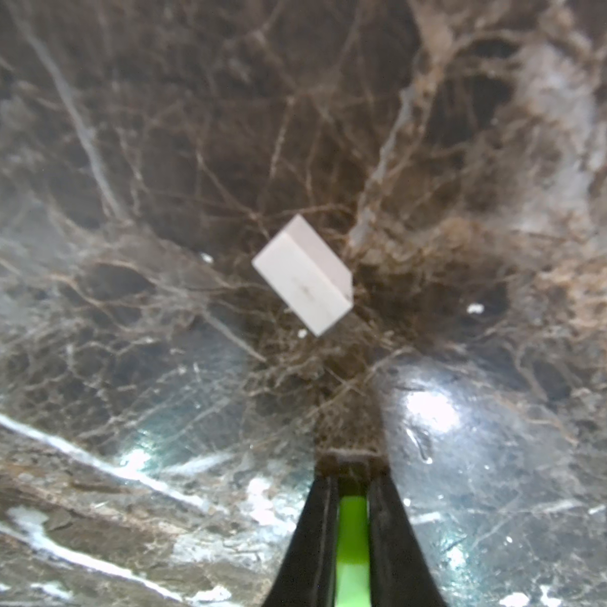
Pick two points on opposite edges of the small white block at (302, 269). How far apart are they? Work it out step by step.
Real span ≈ 1.6 cm
Opposite edges: (274, 237), (343, 315)
Span in the image = √((343 − 274)² + (315 − 237)²) = 104 px
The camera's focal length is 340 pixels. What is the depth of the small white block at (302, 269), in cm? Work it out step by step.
Distance from the camera = focal length × real span ÷ span in the image = 340 × 1.6 ÷ 104 = 5.2 cm
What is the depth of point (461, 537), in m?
0.10
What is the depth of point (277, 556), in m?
0.11
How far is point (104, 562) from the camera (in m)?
0.11
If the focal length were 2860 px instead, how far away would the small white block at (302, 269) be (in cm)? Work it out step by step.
Distance from the camera = focal length × real span ÷ span in the image = 2860 × 1.6 ÷ 104 = 44.0 cm
